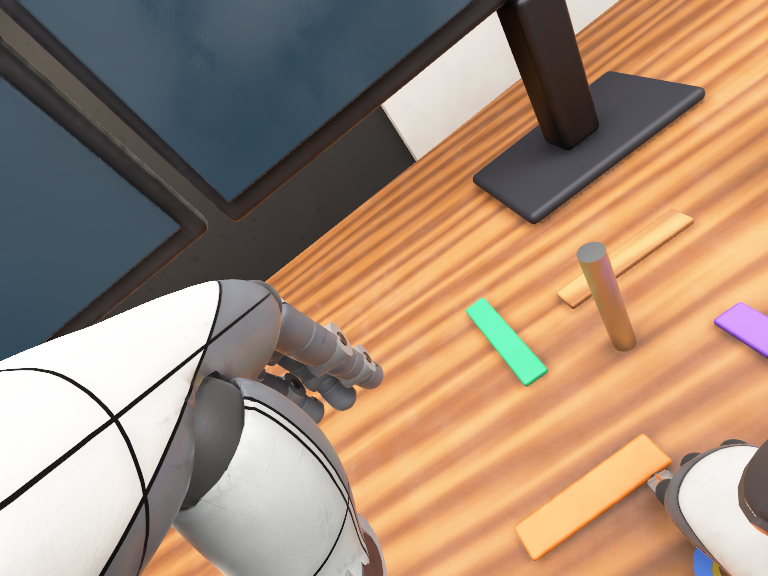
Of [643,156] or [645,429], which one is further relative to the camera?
[643,156]

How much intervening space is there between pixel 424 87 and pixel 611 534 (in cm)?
187.6

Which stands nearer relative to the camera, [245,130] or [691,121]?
[245,130]

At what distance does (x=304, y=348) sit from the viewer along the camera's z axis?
0.159m

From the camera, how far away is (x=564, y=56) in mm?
535

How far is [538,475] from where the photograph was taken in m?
0.397

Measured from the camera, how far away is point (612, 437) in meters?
0.383

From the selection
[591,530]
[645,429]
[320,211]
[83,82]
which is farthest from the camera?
[320,211]

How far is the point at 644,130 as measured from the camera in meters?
0.566

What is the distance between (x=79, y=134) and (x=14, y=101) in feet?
0.191

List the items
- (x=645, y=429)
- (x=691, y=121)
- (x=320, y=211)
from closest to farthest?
(x=645, y=429) < (x=691, y=121) < (x=320, y=211)

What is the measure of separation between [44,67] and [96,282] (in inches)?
58.30

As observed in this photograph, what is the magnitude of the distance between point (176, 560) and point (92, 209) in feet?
1.550

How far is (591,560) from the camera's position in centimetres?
33.8

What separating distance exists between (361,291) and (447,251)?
0.161m

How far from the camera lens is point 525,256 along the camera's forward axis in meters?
0.570

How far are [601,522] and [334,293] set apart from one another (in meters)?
0.524

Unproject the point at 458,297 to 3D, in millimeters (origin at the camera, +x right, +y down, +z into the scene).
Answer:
(103, 13, 591)

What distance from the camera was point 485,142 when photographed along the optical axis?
79.6 centimetres

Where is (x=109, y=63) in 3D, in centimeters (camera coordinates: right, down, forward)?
(-25.8, -21.1, 40.2)

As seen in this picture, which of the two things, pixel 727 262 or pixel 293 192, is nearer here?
pixel 727 262

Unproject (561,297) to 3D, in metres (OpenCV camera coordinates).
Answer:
(0.204, 0.011, 0.493)

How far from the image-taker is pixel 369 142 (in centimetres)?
201.4
